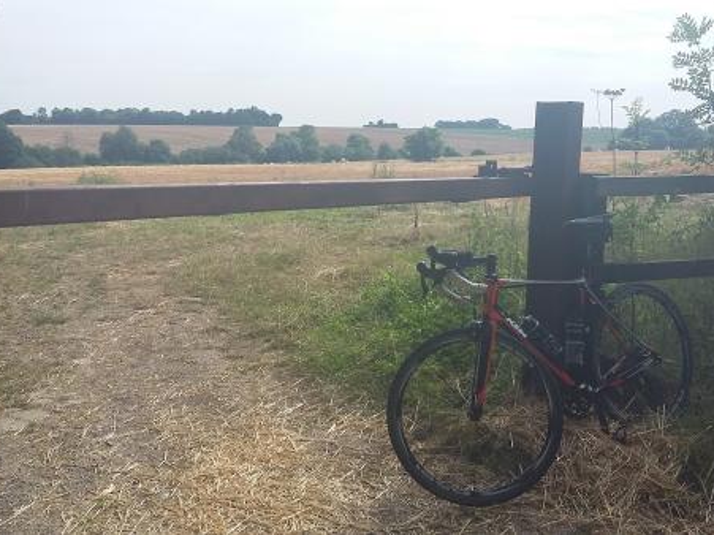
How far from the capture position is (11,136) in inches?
1968

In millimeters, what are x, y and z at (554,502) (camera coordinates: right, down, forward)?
(886, 1054, 3441)

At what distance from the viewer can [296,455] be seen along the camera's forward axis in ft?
13.2

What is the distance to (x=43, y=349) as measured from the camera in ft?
20.5

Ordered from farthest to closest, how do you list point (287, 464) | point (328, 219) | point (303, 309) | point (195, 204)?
1. point (328, 219)
2. point (303, 309)
3. point (287, 464)
4. point (195, 204)

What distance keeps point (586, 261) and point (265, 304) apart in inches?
165

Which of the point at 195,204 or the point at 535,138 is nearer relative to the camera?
the point at 195,204

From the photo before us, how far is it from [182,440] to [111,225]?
1203 cm

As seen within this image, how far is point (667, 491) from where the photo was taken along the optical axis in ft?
11.3

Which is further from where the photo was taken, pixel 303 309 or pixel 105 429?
pixel 303 309

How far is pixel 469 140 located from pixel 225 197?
5420 centimetres

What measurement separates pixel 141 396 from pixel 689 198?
6.03 m

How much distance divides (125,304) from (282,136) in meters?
55.0

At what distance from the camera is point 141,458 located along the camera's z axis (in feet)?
13.1

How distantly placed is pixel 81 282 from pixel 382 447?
20.5ft

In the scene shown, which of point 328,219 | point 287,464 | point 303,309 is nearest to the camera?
point 287,464

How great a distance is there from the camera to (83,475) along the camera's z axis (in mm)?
3770

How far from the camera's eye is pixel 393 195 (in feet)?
12.0

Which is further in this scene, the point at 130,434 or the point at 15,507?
the point at 130,434

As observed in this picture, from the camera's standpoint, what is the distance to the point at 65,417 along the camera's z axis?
462 centimetres

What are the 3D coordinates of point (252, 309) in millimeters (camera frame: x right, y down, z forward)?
(-1008, 404, 7279)

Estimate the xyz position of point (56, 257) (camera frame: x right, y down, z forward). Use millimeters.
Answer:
(-4501, -154, 11193)

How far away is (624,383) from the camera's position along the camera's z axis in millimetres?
3963
